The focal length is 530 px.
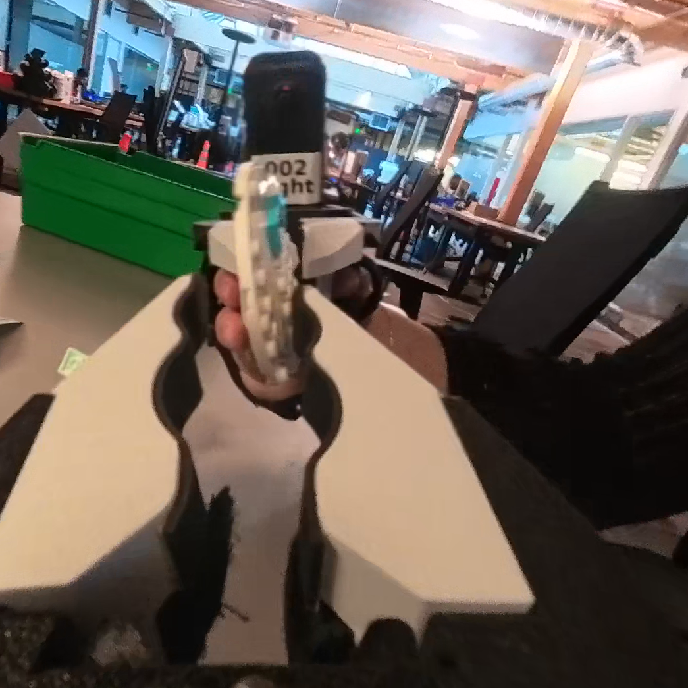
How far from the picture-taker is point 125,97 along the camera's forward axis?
167.78 inches

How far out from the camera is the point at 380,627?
62 mm

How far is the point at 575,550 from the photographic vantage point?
76 millimetres

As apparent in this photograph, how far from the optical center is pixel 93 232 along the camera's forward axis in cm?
56.2

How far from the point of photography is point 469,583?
2.71 inches

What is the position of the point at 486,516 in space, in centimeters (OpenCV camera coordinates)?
(1.8, 2.4, 7.8)

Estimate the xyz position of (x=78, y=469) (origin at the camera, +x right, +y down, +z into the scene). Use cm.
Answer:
(-4.0, 1.9, 7.3)

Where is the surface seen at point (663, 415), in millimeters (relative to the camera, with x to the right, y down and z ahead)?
(194, 45, 380)

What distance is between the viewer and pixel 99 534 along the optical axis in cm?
6.5

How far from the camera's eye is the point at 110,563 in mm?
62

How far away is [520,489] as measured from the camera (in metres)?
0.084

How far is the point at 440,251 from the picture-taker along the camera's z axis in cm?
521.4
